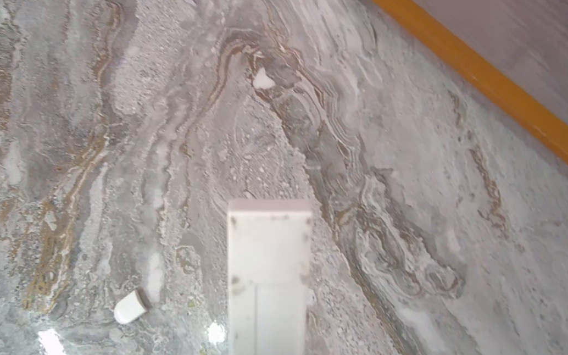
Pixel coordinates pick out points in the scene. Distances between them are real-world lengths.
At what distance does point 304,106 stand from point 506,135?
16.8 cm

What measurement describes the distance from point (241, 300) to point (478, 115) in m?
0.309

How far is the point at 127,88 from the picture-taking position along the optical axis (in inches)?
12.72

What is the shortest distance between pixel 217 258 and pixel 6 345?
0.516 ft

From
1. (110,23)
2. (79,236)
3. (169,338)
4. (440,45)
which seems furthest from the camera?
(110,23)

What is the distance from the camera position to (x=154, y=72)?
33.0cm

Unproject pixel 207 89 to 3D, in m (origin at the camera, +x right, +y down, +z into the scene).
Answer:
(-0.069, -0.073, 0.325)

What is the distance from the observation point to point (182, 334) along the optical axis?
255 millimetres

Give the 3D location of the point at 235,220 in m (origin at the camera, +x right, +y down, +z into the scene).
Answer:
(-0.010, 0.008, 0.074)

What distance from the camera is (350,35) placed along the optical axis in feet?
1.149

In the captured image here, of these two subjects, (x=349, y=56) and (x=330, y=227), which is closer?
(x=330, y=227)

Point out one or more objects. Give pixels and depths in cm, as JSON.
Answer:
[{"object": "white rectangular usb drive", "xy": [268, 278], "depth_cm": 7.7}]

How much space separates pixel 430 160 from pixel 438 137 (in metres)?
0.022

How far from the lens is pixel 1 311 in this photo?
0.836 feet

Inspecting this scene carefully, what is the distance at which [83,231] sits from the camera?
0.277 metres

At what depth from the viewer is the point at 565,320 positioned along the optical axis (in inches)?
10.56

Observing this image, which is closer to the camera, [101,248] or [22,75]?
[101,248]

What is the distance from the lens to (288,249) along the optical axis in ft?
0.250
